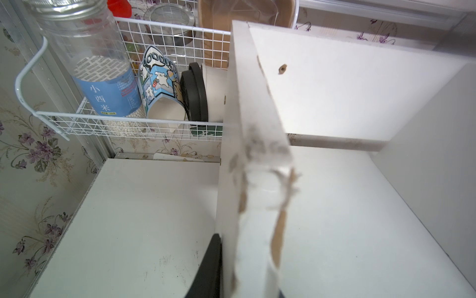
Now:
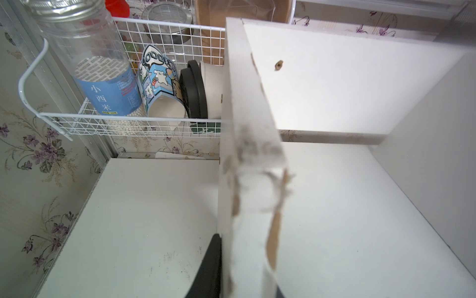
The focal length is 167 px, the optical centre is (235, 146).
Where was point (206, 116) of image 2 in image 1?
[206, 119]
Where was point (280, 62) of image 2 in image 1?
[284, 66]
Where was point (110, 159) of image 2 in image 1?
[107, 159]
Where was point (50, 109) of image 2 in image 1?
[47, 107]
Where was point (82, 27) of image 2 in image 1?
[83, 27]
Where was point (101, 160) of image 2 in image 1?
[98, 160]
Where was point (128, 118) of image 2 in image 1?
[127, 119]
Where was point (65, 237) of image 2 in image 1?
[59, 238]
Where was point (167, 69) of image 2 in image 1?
[168, 71]
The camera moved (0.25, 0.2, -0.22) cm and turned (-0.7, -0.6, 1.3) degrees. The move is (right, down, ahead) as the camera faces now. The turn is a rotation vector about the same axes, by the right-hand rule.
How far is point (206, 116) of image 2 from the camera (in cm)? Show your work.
In image 1: (206, 119)
Lens distortion: small
With the camera's turn undone = (206, 119) rotated by (0.7, 0.6, -1.3) degrees = (207, 118)
Shift in y = 118 - 116 = 2 px, too small to triangulate
Estimated depth ≈ 22.2 cm
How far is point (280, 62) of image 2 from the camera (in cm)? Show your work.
In image 1: (284, 66)
Lens distortion: small, but non-square pixels can throw off triangulation
Estimated depth ≈ 12.1 cm
